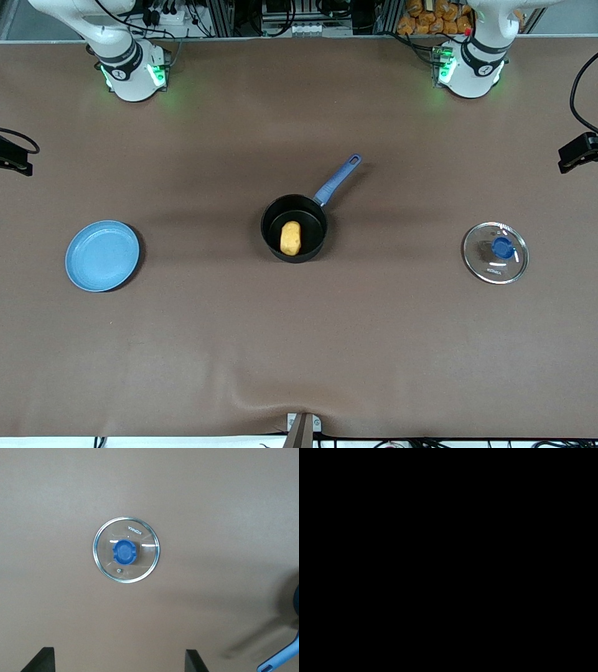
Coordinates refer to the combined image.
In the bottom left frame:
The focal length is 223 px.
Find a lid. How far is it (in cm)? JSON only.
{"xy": [127, 550], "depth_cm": 52.6}
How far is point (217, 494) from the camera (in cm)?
54.2
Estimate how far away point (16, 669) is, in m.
0.684
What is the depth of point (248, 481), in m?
0.532
